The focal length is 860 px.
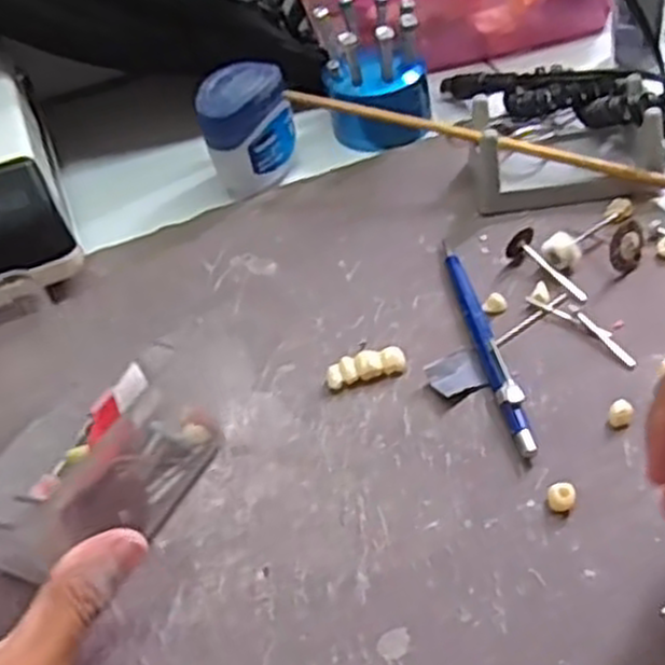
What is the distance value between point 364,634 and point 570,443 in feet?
0.347

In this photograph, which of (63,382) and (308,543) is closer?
(308,543)

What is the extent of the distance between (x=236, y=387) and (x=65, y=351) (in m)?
0.072

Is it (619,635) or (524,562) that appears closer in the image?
(619,635)

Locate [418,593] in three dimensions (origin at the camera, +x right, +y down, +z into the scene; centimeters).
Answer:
(3.1, 9.0, 29.3)

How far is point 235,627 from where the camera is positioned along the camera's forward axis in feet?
0.985

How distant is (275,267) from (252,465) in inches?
4.70

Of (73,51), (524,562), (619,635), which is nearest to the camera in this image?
(619,635)

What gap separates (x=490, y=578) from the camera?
0.955ft

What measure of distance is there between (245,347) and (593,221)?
178 mm

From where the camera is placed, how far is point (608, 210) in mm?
415

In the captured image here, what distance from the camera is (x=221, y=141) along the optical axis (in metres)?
0.458

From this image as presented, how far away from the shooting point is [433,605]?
28.9cm

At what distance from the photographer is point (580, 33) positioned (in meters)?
0.538

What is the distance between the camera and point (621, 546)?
287 millimetres

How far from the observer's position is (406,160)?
1.565 feet

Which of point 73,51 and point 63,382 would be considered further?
point 73,51

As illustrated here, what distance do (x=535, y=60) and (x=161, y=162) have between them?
240 millimetres

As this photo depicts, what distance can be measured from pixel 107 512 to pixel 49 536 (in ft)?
0.075

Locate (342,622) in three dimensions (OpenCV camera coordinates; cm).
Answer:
(0.5, 9.9, 29.2)

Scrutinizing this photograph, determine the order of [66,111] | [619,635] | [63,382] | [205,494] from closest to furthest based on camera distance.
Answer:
[619,635] → [205,494] → [63,382] → [66,111]

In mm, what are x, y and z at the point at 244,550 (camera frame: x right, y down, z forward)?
(-30, 80, 322)

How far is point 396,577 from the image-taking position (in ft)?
0.982
